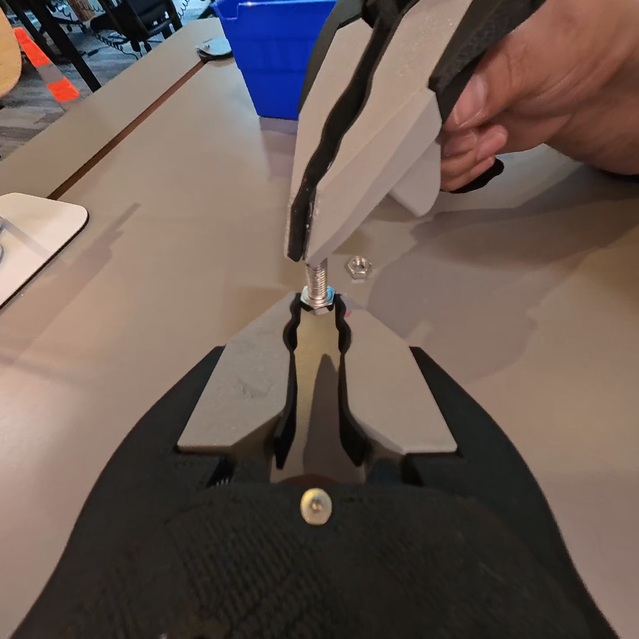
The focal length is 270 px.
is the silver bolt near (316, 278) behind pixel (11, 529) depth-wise No
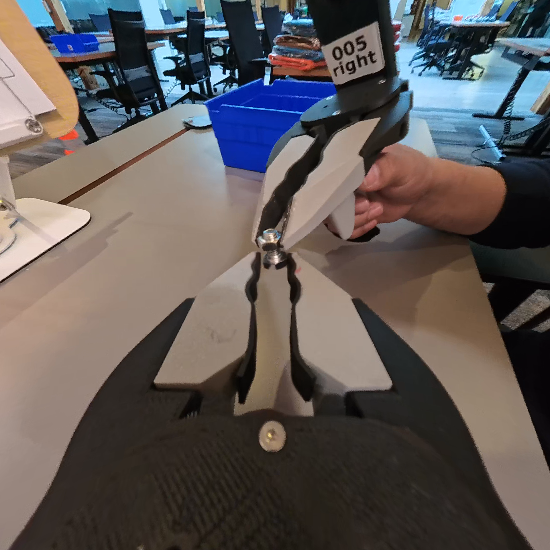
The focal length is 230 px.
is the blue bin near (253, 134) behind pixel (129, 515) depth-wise Yes
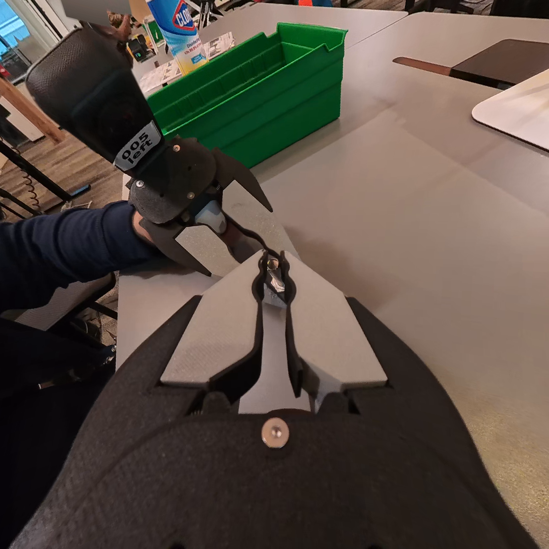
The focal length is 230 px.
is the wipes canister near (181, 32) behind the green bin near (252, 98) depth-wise Yes
